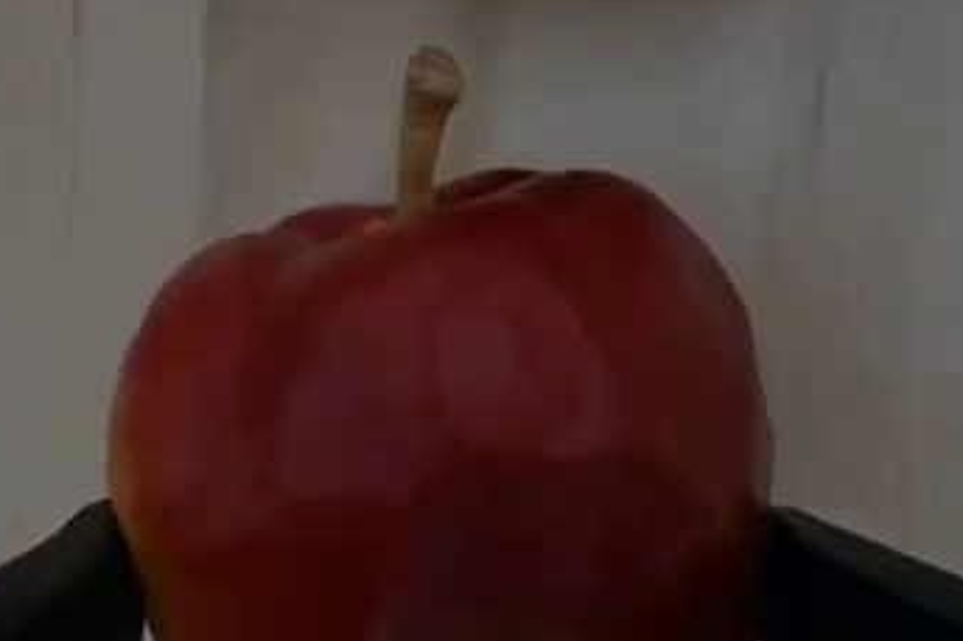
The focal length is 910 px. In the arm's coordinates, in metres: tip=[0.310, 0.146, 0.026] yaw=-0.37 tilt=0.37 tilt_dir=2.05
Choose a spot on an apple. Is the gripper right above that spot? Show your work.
Apple: at (432, 466)
Going straight down, the gripper lands at: (462, 544)
Gap right in the image ~ 0.002 m
Gap up in the image ~ 0.016 m
Image right, in the arm's axes = (cos(yaw), sin(yaw)) = (cos(-0.37), sin(-0.37)) = (0.932, -0.362)
Image up, in the arm's axes = (-sin(yaw), cos(yaw)) = (0.362, 0.932)
Move = gap right * image right + gap up * image up = 0.002 * (0.932, -0.362) + 0.016 * (0.362, 0.932) = (0.008, 0.014) m
New position = tip + move = (0.310, 0.146) + (0.008, 0.014) = (0.318, 0.160) m
Distance to move = sqrt(0.008**2 + 0.014**2) = 0.016 m
Lined up (within 0.02 m)? 0.016 < 0.02, so yes
